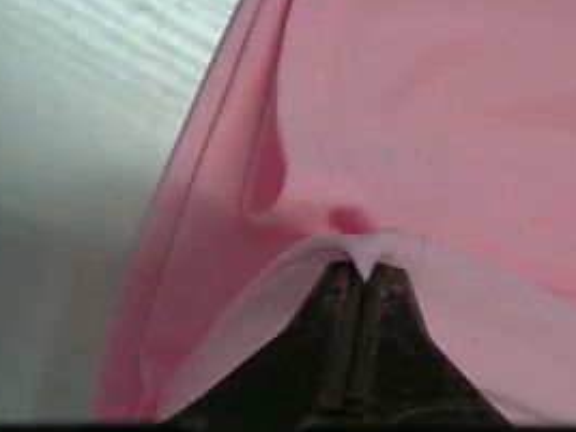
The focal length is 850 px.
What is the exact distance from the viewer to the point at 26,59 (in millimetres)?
210

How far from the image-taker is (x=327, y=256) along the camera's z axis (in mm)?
166

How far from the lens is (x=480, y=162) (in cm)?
25.1

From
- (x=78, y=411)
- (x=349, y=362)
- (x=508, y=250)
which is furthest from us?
(x=508, y=250)

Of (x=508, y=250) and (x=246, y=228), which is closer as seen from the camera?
(x=246, y=228)

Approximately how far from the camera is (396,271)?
0.140m

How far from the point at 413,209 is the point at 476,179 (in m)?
0.024

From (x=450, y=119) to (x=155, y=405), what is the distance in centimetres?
11.4

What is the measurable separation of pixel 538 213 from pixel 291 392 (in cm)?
18.9

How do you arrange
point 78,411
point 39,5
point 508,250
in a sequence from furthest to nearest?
point 508,250, point 78,411, point 39,5

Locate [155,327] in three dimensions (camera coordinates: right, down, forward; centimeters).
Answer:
(-3.3, 2.9, 22.6)

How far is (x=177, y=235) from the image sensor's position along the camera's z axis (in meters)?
0.225

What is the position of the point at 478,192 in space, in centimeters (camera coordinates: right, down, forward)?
(5.8, -0.7, 25.1)

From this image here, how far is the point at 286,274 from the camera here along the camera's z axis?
0.180m

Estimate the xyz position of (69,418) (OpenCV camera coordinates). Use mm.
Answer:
(-56, 53, 230)

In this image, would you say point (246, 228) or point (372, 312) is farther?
point (246, 228)

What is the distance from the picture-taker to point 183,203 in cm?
22.7

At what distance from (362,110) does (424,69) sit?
0.076 ft

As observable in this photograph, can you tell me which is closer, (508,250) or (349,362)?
(349,362)

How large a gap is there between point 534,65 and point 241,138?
95 mm

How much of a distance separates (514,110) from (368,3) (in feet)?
0.192

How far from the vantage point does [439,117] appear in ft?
0.802

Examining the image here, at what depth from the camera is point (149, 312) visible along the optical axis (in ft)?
0.750
